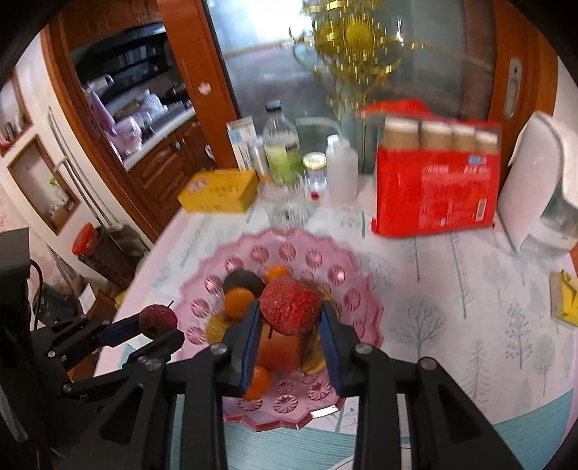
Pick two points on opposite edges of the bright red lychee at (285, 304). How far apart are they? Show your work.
Physical span ~ 3.0 cm
Edge pixels: (262, 293), (317, 320)
Span in pixels = sqrt((317 - 262)**2 + (320 - 293)**2) = 61 px
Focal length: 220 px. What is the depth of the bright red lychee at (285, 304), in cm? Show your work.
Depth = focal length * physical span / span in pixels = 220 * 3.0 / 61 = 10.8 cm
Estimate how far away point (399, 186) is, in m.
0.299
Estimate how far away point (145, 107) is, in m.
0.995
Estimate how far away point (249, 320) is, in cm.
9.5
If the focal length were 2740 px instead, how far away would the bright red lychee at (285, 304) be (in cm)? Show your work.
Depth = focal length * physical span / span in pixels = 2740 * 3.0 / 61 = 134.8 cm
